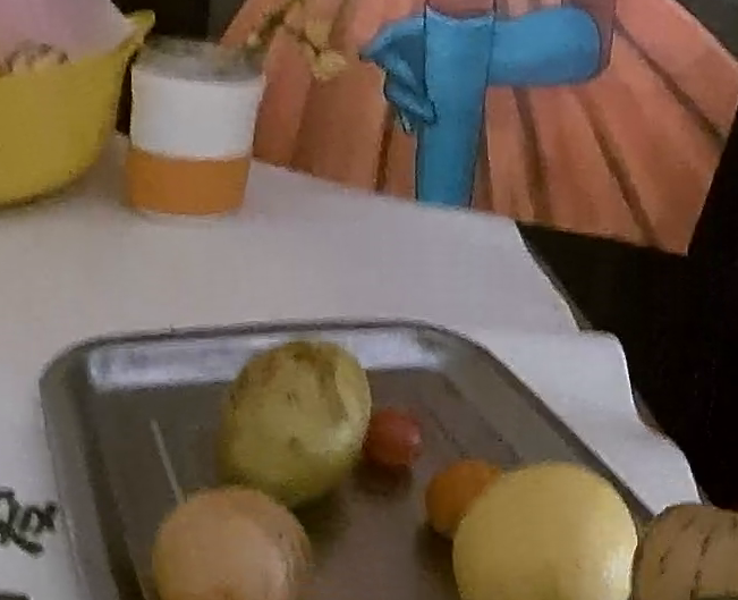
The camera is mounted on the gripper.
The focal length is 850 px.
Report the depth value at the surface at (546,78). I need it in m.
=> 0.873 meters.
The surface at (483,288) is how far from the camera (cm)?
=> 51.3 centimeters.
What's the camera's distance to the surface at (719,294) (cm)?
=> 101.7 centimeters.
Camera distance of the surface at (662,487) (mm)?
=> 351 millimeters.
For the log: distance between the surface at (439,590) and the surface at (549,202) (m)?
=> 0.727 meters.
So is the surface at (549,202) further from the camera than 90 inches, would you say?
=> No.
